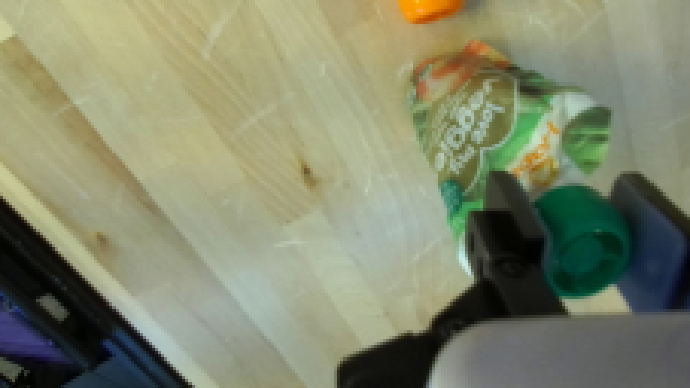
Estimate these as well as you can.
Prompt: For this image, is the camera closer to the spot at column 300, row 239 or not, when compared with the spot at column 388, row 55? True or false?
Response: false

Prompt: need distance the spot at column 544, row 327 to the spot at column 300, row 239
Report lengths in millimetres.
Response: 247 millimeters or so.

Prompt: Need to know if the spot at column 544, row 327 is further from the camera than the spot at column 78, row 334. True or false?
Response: false

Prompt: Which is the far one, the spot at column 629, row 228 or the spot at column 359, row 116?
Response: The spot at column 359, row 116 is the farther one.

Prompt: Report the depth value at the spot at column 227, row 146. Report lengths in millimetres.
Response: 294 millimeters from the camera.

